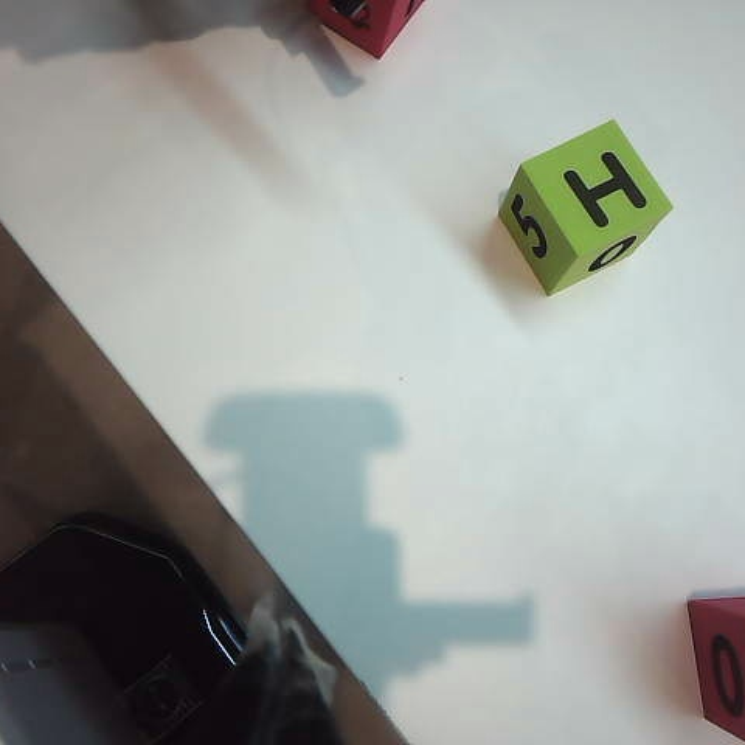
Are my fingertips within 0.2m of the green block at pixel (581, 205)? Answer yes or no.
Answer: No.
